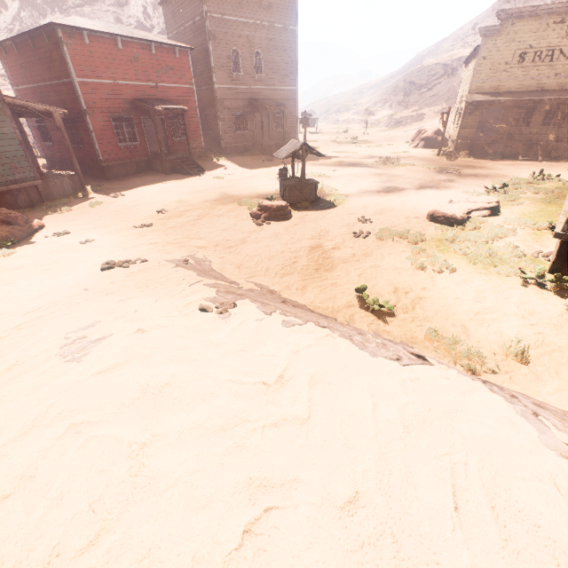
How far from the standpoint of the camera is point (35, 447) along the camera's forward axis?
1055mm

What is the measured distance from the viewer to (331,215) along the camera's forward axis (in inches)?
423

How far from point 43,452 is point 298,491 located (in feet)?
3.12

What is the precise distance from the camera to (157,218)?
11.0 m

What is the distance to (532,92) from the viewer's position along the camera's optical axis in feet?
66.4

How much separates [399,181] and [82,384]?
55.5 feet

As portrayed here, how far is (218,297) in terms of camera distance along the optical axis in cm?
280

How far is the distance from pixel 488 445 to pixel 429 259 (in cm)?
688

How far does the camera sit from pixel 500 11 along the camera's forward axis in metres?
19.3

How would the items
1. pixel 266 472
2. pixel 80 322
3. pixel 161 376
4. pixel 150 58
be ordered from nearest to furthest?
pixel 266 472 < pixel 161 376 < pixel 80 322 < pixel 150 58

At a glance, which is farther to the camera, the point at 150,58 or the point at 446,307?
the point at 150,58

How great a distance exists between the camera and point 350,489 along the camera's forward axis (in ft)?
2.96

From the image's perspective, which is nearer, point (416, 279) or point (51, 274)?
point (51, 274)

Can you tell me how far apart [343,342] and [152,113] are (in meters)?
19.5

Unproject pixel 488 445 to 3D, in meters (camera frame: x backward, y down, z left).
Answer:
(-1.08, 0.62, -0.78)

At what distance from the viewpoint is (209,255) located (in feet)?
25.1

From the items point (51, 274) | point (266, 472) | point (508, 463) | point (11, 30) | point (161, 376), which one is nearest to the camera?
point (266, 472)

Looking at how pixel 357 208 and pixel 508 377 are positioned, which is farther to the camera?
pixel 357 208

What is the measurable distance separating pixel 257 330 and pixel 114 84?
2053 cm

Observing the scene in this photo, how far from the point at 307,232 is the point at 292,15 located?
23690mm

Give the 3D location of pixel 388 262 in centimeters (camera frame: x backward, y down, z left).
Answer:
(-739, -57, -271)

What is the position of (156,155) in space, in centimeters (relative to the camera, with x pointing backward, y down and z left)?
(-1911, -863, 857)

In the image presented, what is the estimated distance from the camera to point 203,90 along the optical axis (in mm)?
22766
